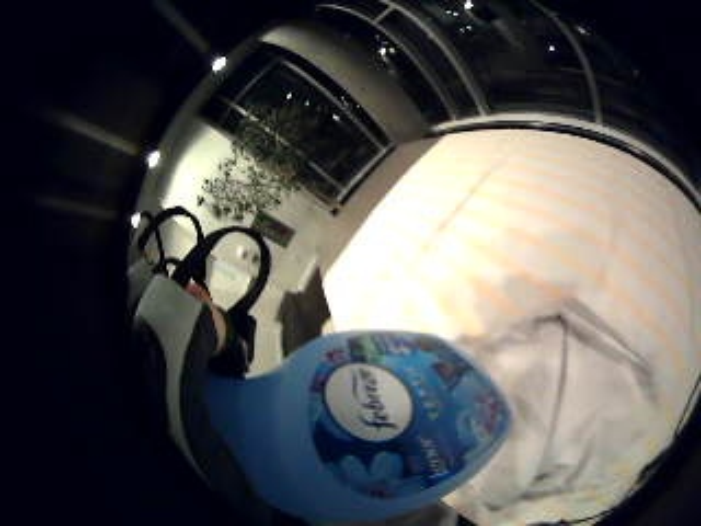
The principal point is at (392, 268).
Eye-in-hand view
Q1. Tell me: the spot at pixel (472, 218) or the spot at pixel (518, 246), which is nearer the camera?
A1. the spot at pixel (518, 246)

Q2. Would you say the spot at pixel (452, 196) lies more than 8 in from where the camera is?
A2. yes

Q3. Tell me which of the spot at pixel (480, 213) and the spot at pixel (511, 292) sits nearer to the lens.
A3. the spot at pixel (511, 292)

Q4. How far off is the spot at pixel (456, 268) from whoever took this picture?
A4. around 11.7 in

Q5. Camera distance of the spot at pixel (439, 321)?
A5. around 10.7 in

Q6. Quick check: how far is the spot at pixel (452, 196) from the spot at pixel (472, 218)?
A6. around 4.2 in

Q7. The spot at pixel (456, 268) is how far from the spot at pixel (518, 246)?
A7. around 4.6 in

